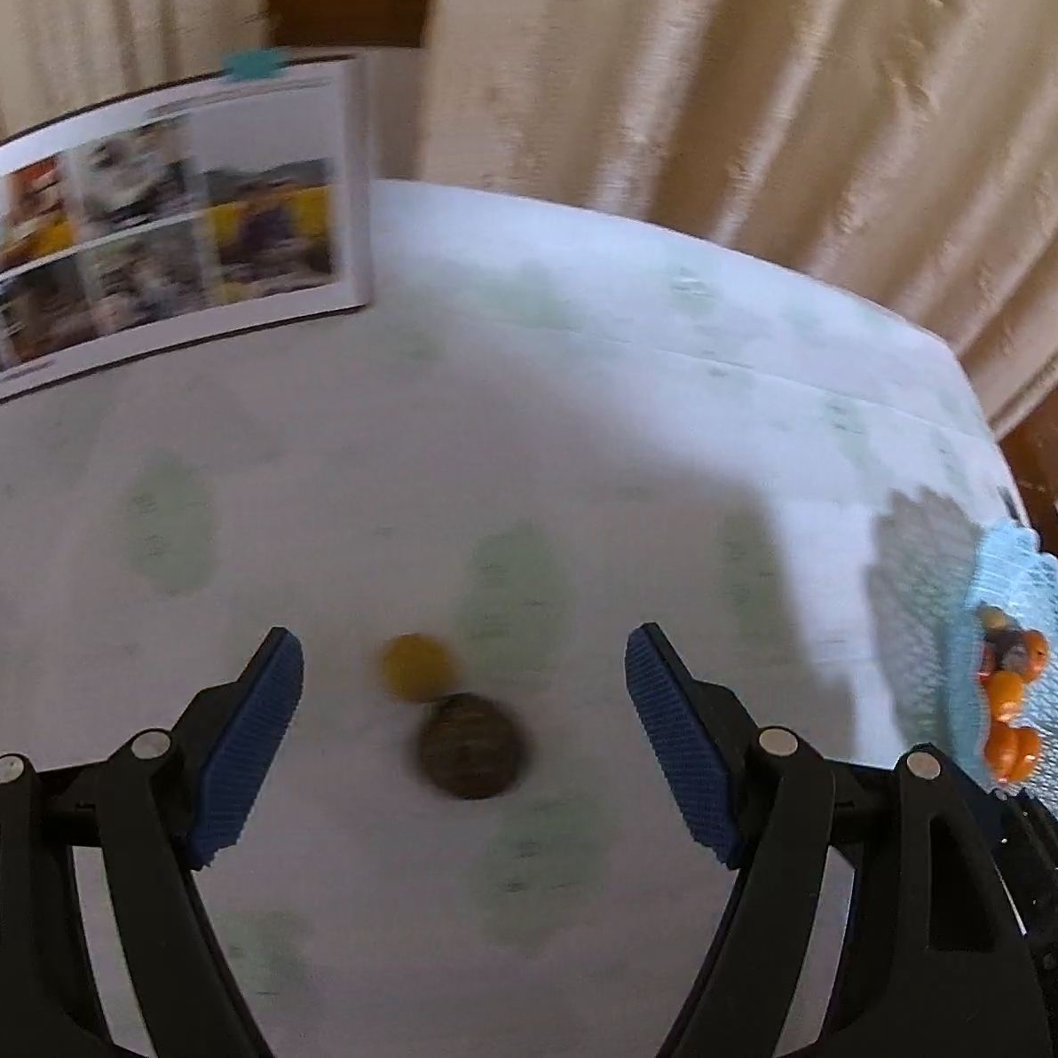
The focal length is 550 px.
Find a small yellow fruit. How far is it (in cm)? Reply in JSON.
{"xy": [417, 667], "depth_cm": 18.5}
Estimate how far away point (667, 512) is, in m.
0.253
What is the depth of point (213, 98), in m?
0.186
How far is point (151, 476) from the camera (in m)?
0.226
